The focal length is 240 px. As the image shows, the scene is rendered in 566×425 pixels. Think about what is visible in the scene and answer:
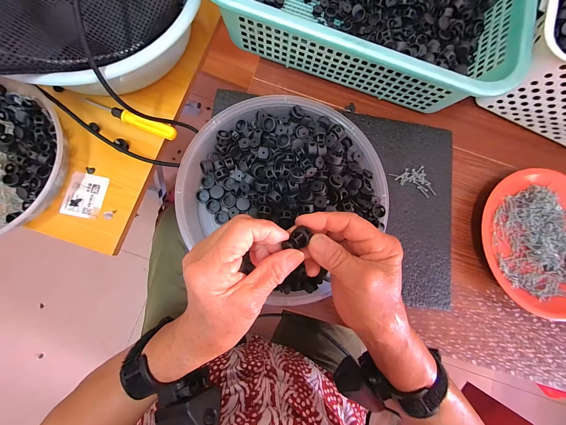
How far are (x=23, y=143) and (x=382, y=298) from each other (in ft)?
1.518

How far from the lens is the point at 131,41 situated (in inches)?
11.40

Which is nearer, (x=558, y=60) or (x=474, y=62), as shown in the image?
(x=558, y=60)

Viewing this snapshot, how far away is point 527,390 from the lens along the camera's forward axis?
86.2 centimetres

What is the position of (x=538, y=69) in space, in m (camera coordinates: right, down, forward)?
(0.298, -0.167, 0.286)

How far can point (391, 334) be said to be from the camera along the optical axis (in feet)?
0.651

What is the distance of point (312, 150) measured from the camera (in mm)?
272

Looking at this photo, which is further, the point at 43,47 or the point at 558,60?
the point at 558,60

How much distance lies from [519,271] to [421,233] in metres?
0.146

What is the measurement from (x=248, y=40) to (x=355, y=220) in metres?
0.273

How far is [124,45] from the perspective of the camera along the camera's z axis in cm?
28.8

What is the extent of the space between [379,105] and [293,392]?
1.341 feet

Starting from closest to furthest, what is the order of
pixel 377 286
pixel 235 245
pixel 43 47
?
pixel 235 245, pixel 377 286, pixel 43 47

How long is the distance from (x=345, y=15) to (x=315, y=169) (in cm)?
26.1

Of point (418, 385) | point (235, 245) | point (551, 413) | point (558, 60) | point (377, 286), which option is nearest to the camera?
point (235, 245)

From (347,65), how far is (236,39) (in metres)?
0.149

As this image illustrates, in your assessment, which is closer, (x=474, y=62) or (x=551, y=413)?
(x=474, y=62)

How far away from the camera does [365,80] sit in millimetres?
322

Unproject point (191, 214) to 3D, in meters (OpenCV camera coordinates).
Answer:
(-0.104, 0.002, 0.277)

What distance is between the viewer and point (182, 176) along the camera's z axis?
0.268 meters

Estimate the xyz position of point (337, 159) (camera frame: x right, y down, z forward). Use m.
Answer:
(0.062, -0.059, 0.275)

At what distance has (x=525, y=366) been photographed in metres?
0.315

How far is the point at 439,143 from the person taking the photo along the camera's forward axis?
0.348 m
